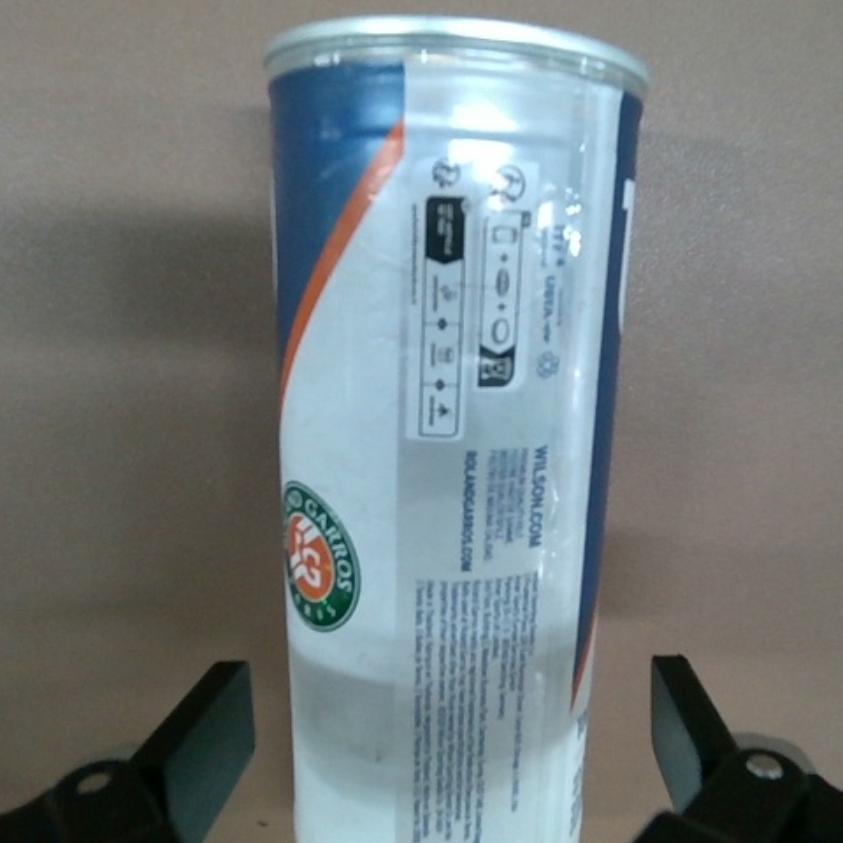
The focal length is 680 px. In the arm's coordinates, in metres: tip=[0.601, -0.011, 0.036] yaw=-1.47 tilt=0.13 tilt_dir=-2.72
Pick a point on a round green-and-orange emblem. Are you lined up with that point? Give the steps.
Round green-and-orange emblem: at (320, 557)
Going straight down, the gripper lands at: (453, 671)
Offset right in the picture: about -0.023 m
Offset up in the picture: about 0.045 m
Picture right, in the arm's axes = (cos(yaw), sin(yaw)) = (cos(-1.47), sin(-1.47)) = (0.101, -0.995)
Picture up, in the arm's axes = (-sin(yaw), cos(yaw)) = (0.995, 0.101)
Move = offset right * picture right + offset up * picture up = -0.023 * (0.101, -0.995) + 0.045 * (0.995, 0.101) = (0.042, 0.027) m
New position = tip + move = (0.601, -0.011) + (0.042, 0.027) = (0.643, 0.016) m
Distance to move = sqrt(0.042^2 + 0.027^2) = 0.050 m
Lined up (within 0.02 m)? 0.050 >= 0.02, so no
